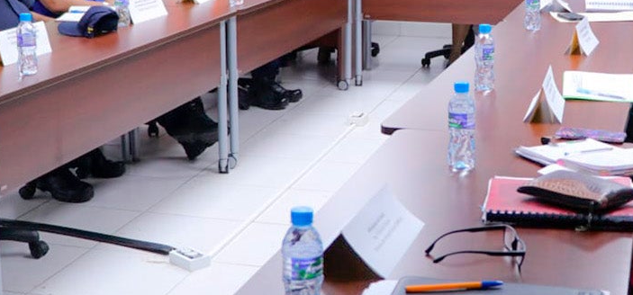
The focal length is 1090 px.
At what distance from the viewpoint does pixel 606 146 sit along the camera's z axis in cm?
264

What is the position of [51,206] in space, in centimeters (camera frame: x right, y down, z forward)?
(-105, 23, 452)

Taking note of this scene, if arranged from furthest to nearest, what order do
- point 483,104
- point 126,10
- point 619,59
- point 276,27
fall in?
point 276,27 > point 126,10 > point 619,59 > point 483,104

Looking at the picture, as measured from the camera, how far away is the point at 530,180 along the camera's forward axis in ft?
7.59

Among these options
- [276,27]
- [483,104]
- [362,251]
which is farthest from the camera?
[276,27]

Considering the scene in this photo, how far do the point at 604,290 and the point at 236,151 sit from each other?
11.4 ft

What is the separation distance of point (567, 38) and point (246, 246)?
151 centimetres

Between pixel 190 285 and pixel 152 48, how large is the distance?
1101 mm

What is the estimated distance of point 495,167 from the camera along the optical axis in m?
2.52

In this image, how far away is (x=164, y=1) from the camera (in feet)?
17.2

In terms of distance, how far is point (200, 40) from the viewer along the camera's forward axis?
4.77m

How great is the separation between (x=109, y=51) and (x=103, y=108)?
0.21 meters

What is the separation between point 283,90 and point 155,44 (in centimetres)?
209

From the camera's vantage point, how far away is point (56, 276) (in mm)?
3782

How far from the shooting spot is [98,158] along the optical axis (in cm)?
491

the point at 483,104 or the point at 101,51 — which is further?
the point at 101,51

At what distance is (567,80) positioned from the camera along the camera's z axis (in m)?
3.47

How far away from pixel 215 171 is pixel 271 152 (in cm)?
38

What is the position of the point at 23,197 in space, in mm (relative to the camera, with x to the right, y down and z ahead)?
(-1189, 202, 4632)

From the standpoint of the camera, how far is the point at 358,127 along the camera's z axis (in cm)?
574

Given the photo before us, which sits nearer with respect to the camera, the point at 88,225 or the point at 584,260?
the point at 584,260

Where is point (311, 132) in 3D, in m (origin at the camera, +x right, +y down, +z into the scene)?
(-0.02, -0.08, 5.66)

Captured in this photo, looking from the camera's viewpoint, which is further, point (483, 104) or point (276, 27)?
point (276, 27)
